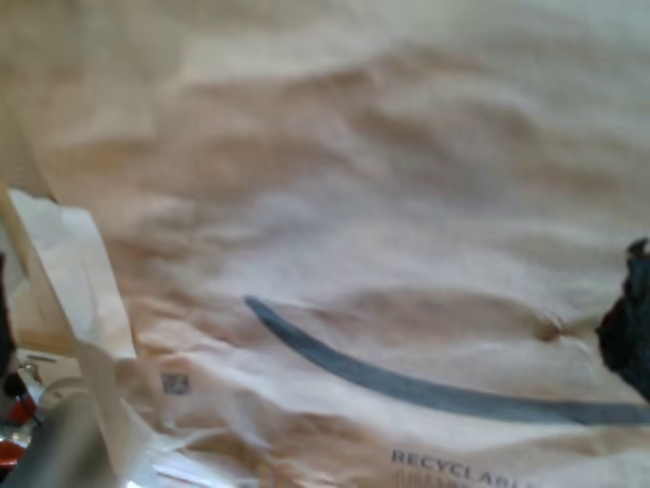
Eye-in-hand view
Query: Checking: how far is the surface at 138,206 from my camera right now? (in centimeters)
Result: 31 centimetres
Query: Going by depth from the camera, is the surface at 198,361 the nearer one relative to the surface at 186,39?
Result: No
Query: I'm trying to figure out how much farther back the surface at 78,402 is than the surface at 555,225. Any idea? (in centimeters)
Result: 29 centimetres
Query: Can you see whether the surface at 519,138 or the surface at 382,260 is farther from the camera?
Result: The surface at 382,260
